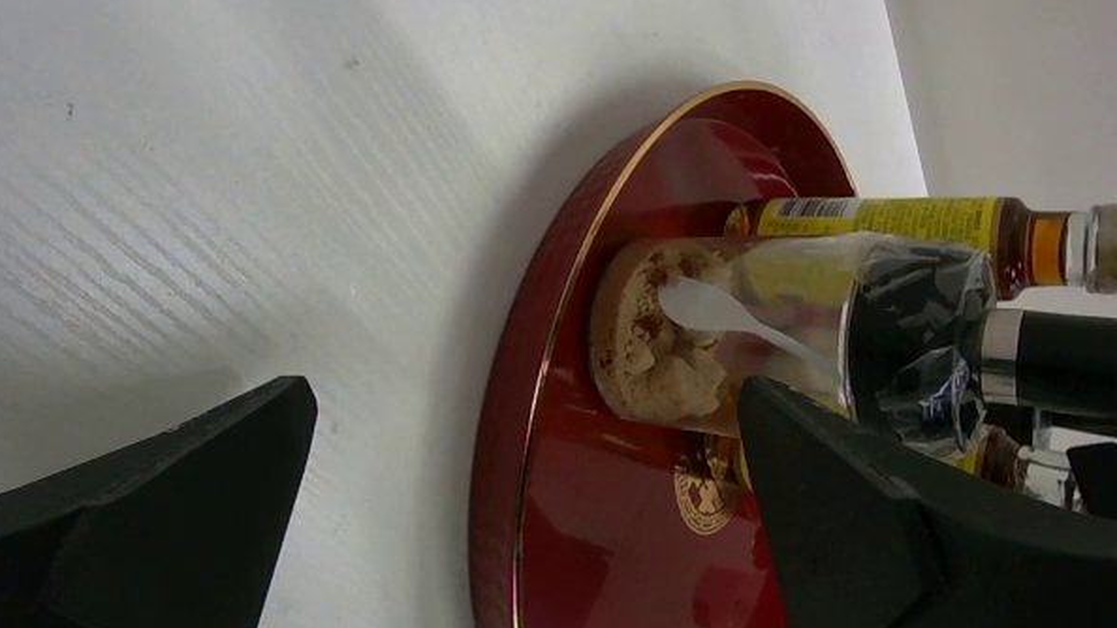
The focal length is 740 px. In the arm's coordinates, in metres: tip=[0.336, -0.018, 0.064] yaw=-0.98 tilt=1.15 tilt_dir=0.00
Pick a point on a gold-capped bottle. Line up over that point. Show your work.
Gold-capped bottle: at (1101, 249)
Spot straight below the gripper: (368, 375)
Gap right in the picture ~ 0.176 m
Gap up in the picture ~ 0.033 m
Picture right, in the arm's axes = (cos(yaw), sin(yaw)) = (cos(-0.98), sin(-0.98)) = (0.557, -0.830)
Picture up, in the arm's axes = (-sin(yaw), cos(yaw)) = (0.830, 0.557)
Move = gap right * picture right + gap up * picture up = 0.176 * (0.557, -0.830) + 0.033 * (0.830, 0.557) = (0.125, -0.128) m
Target = tip + move = (0.336, -0.018) + (0.125, -0.128) = (0.461, -0.146) m
Length of the move = sqrt(0.125**2 + (-0.128)**2) = 0.179 m
Lined up to begin with (within 0.02 m)? 0.179 >= 0.02, so no
